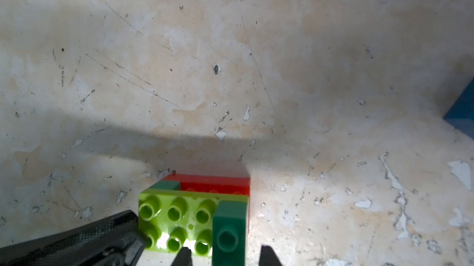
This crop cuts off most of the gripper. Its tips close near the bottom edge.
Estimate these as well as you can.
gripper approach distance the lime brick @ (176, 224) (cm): 2.5
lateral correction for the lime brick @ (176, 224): left
